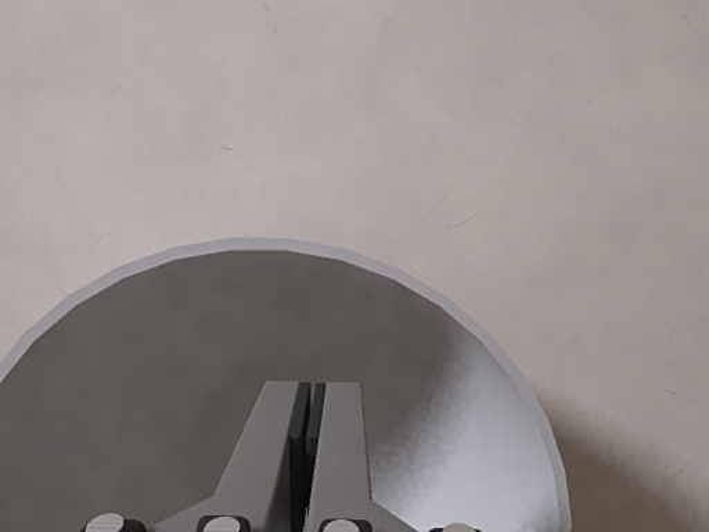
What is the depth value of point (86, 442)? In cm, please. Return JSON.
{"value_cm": 19.3}

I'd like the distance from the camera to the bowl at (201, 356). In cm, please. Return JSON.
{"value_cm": 20.6}

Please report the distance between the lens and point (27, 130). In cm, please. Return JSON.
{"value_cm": 20.2}

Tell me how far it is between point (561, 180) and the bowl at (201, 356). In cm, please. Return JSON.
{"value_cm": 13.7}

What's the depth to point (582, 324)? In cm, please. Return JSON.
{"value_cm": 21.6}

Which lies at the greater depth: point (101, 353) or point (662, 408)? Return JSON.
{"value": "point (662, 408)"}

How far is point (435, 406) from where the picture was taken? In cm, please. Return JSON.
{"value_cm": 20.1}

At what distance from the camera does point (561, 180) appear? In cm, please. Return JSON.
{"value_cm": 20.9}

